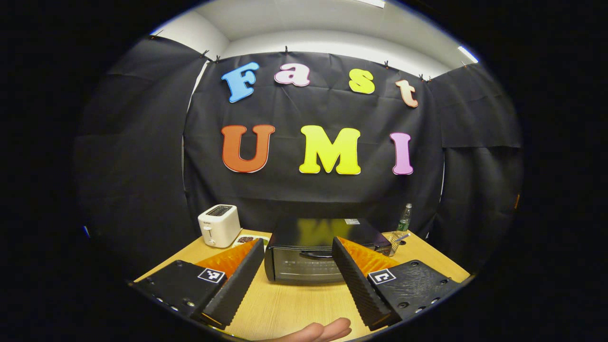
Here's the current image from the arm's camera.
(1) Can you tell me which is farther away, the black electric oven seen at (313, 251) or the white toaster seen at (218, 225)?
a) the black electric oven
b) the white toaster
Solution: b) the white toaster
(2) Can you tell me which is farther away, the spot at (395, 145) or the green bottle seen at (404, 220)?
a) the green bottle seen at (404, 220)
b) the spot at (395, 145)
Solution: b) the spot at (395, 145)
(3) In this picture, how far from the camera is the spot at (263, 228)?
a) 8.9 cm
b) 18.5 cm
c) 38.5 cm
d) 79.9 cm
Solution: d) 79.9 cm
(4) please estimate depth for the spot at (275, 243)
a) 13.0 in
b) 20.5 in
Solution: a) 13.0 in
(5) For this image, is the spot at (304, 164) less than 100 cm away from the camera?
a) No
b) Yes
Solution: b) Yes
